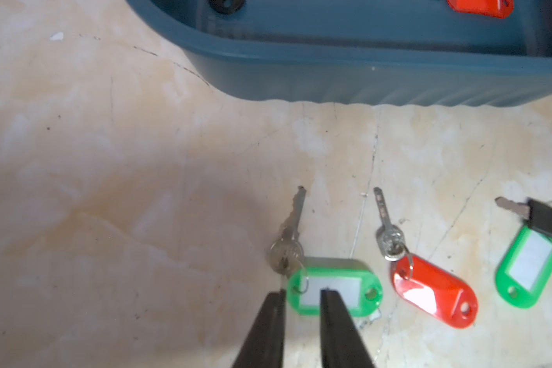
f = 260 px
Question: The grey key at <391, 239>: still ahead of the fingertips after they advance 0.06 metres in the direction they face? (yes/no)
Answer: No

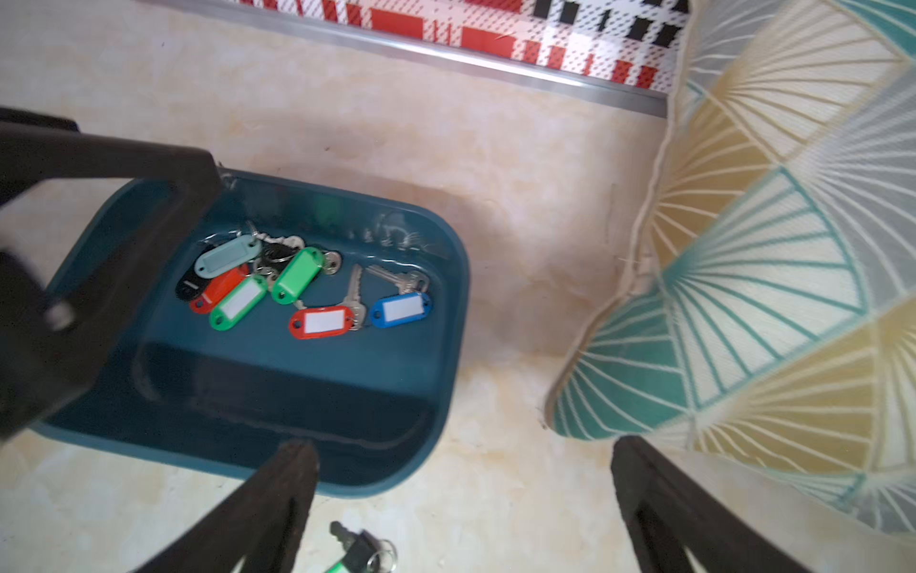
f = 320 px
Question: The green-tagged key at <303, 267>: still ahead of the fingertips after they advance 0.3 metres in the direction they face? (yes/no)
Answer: No

